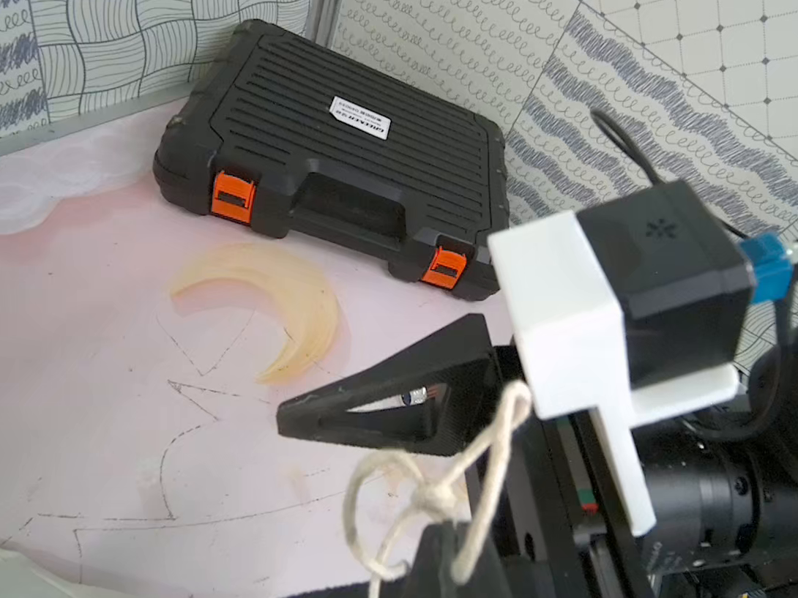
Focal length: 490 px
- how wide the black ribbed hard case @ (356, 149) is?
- 35.9 centimeters.
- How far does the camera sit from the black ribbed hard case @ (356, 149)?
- 54.8 centimeters.
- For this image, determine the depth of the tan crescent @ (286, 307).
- 48.7 centimeters.
